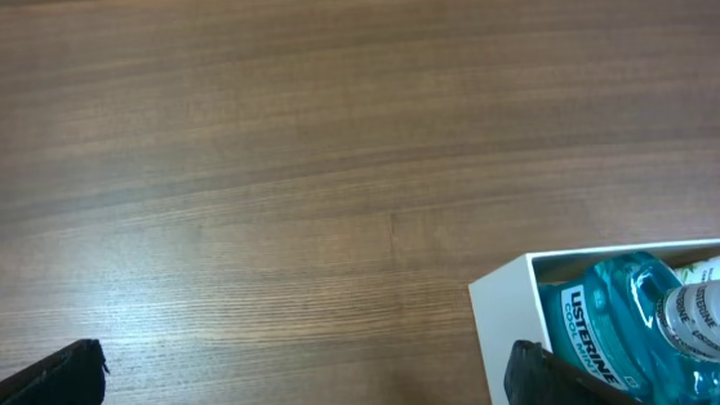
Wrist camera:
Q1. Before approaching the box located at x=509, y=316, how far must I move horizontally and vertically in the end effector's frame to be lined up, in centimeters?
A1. 12.8 cm to the right, 10.3 cm down

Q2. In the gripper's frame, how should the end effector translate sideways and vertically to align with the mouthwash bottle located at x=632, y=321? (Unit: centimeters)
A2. 15.5 cm to the right, 6.1 cm down

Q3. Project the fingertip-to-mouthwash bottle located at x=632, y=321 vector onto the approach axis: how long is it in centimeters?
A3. roughly 8.4 cm

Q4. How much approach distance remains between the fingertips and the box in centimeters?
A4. roughly 13.7 cm

